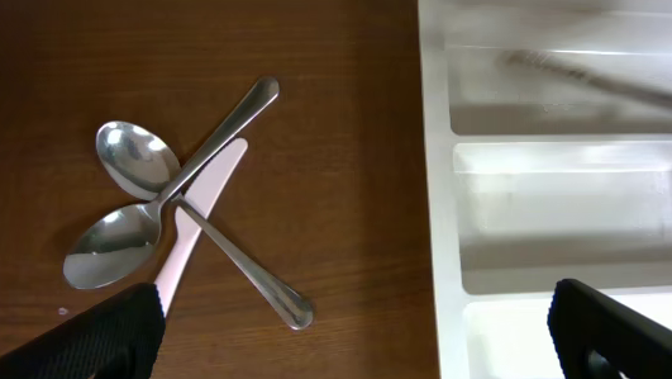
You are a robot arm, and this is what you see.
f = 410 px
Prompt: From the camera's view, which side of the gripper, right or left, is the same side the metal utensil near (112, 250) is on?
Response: left

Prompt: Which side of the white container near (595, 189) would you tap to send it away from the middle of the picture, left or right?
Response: left

